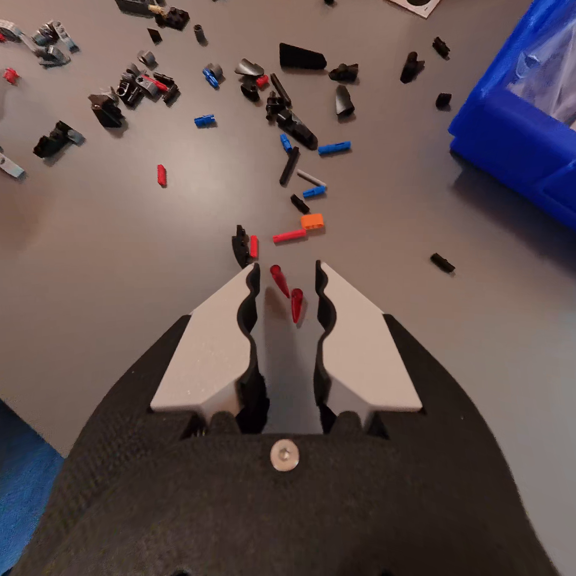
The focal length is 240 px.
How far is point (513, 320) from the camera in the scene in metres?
0.16

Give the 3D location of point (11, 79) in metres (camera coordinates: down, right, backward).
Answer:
(-0.173, -0.230, -0.201)

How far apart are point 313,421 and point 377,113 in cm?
23.2

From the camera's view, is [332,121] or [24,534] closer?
[332,121]

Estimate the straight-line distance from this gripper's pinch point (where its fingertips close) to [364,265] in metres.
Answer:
0.06

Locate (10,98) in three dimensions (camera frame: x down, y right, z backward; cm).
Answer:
(-15.7, -23.0, -20.0)

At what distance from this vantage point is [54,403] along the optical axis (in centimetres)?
15.6

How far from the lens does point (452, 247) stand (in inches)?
6.68

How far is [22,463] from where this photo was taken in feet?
0.70

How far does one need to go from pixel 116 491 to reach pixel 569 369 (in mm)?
236

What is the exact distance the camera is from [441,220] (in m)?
0.17

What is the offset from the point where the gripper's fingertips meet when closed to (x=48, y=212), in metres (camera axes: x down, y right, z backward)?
(-0.042, -0.180, -0.028)

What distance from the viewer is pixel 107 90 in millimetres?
192

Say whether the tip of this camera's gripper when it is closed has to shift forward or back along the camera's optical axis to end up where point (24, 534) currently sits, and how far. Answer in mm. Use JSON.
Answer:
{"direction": "forward", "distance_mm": 72}

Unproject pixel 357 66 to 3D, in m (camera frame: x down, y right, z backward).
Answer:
(-0.178, 0.056, -0.194)

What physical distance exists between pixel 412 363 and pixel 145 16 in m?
0.34

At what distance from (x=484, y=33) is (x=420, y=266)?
21.3 cm

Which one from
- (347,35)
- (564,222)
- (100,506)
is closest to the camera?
(100,506)

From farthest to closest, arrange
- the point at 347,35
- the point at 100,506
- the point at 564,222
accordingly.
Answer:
1. the point at 347,35
2. the point at 564,222
3. the point at 100,506

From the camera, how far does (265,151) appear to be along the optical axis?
0.19 meters

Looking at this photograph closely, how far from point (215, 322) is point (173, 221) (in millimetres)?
123

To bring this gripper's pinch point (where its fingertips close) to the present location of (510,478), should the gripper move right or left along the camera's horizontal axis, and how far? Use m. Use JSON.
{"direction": "right", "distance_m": 0.045}

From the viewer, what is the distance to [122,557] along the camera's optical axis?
0.123 ft

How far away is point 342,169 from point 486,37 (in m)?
0.17

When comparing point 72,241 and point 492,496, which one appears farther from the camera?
point 72,241

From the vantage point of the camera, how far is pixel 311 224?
168mm

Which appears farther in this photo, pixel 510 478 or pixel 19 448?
pixel 19 448
